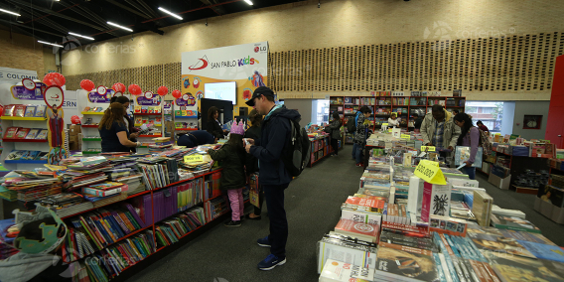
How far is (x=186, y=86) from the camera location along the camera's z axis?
41.3ft

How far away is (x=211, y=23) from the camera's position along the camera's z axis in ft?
41.7

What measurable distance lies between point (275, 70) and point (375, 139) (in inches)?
313

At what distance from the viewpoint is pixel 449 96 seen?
9.02m

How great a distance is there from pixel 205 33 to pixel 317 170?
10.8m

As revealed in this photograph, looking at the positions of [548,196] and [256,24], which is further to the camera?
[256,24]

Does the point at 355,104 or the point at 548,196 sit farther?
the point at 355,104

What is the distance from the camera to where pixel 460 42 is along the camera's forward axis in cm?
897

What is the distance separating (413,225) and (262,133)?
138 cm

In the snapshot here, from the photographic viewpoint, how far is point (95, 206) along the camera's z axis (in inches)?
71.8

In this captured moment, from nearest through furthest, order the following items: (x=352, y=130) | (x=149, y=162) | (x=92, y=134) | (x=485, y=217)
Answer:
1. (x=485, y=217)
2. (x=149, y=162)
3. (x=92, y=134)
4. (x=352, y=130)

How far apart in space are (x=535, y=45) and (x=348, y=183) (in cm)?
899

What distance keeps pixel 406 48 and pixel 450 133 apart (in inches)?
283

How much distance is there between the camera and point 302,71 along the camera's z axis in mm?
11355

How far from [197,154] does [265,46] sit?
326 inches

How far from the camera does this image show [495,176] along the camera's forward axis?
5.27 m

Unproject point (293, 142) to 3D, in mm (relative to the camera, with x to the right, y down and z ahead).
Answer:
(101, 12, 2094)

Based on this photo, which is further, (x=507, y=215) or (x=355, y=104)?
(x=355, y=104)

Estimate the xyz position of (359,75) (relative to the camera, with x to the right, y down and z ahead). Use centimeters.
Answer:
(348, -291, 1047)

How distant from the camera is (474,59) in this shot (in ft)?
29.1

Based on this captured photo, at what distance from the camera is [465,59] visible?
898 centimetres

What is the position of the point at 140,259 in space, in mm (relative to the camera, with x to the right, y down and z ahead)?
(-1355, 1135, 2236)

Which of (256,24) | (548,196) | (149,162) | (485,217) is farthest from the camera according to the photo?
(256,24)
